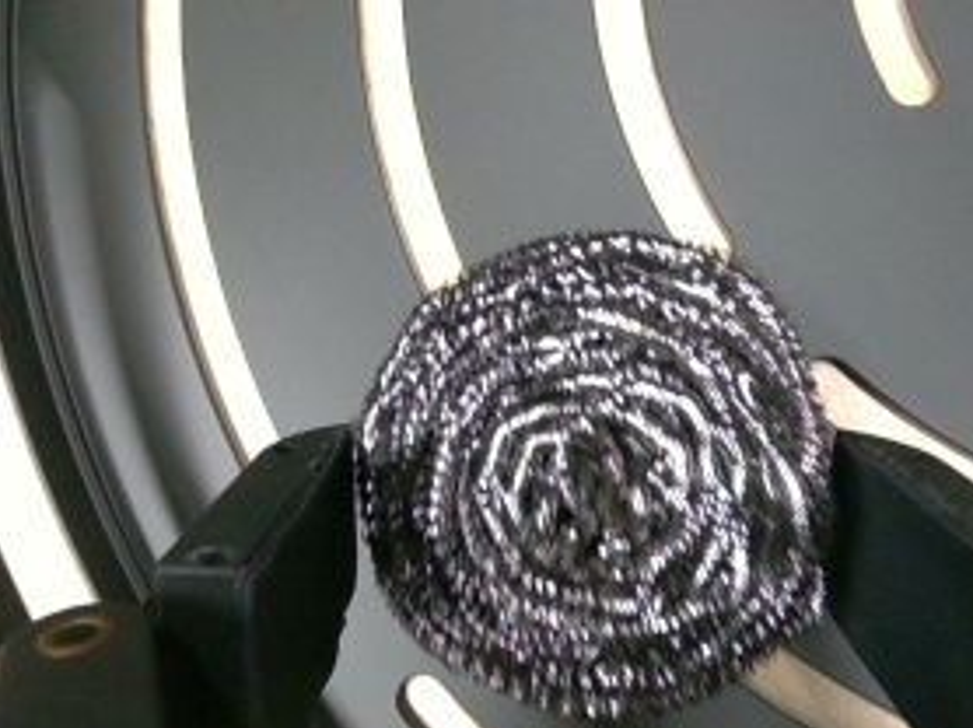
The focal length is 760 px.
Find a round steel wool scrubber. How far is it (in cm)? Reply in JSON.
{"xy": [600, 439], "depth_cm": 7.3}
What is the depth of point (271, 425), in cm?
12.9
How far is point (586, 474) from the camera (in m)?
0.073
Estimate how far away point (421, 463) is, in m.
0.077
